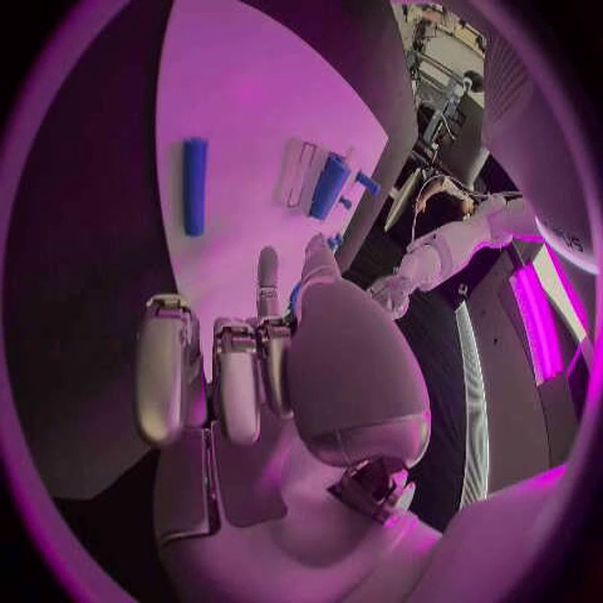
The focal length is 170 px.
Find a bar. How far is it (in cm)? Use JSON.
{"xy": [194, 185], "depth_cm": 7.6}
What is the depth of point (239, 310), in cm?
22.8
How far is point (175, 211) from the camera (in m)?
0.088
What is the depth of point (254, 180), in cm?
12.5
